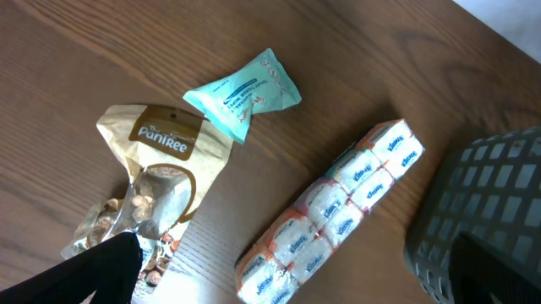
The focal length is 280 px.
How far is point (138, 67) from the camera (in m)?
0.348
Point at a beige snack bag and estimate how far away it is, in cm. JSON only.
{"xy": [170, 147], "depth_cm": 31.0}
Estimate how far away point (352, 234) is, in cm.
38.3
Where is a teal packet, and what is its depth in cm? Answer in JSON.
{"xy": [256, 91], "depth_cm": 32.5}
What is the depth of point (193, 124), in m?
0.343
